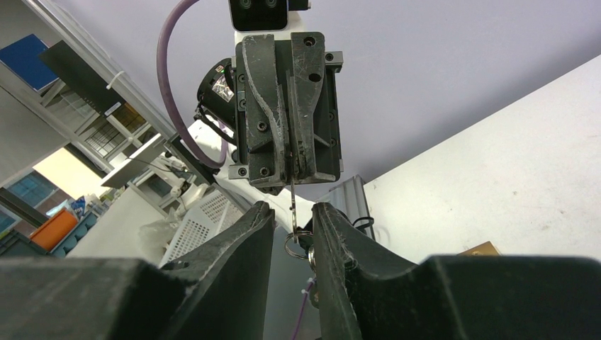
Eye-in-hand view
By what amount is the surface at 171,58 deeper than the surface at 335,63?
about 43.1cm
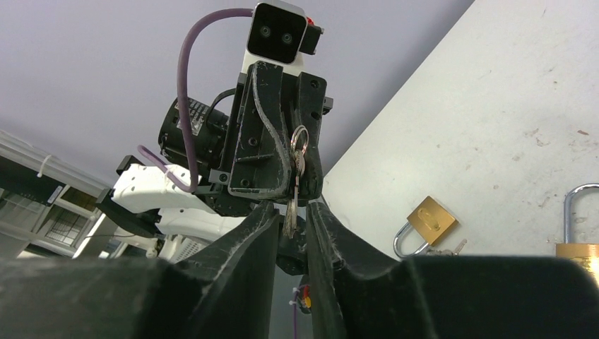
By what amount is the surface at 174,96 deeper than the surface at 513,121?
about 21.5cm
